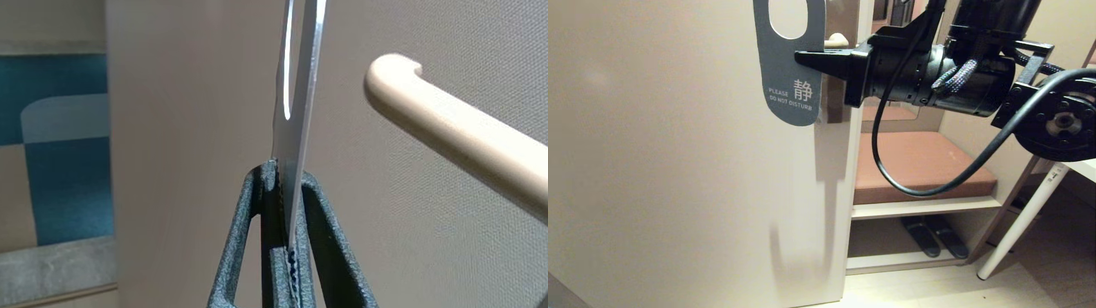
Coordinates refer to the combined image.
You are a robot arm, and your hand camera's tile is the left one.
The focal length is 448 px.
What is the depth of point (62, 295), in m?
1.298
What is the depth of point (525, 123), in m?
0.199
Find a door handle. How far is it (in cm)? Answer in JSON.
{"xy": [517, 172], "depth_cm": 12.3}
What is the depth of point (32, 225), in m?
1.514
